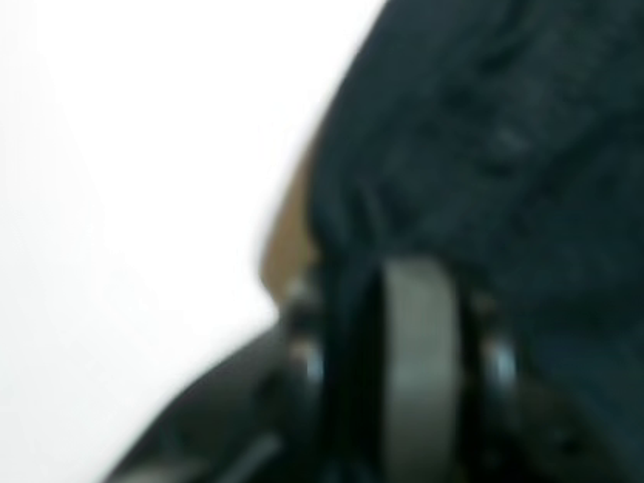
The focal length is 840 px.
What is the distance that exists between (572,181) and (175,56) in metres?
0.06

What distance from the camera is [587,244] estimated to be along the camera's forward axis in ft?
0.43

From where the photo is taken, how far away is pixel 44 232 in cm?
12.1

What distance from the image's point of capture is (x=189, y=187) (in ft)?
0.41

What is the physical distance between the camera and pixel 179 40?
0.439ft

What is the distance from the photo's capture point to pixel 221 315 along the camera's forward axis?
11.9 centimetres

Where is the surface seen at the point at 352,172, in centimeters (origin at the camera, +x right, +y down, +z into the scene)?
(0.5, -1.0, 12.9)

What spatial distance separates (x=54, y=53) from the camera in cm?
13.1

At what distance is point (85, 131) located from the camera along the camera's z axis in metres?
0.13

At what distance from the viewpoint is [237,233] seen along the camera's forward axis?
0.406 feet

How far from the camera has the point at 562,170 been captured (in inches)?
5.34

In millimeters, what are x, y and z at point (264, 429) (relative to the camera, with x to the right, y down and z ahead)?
(-6, 20, 90)

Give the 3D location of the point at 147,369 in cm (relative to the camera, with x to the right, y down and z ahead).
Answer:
(-2.4, 1.8, 11.5)
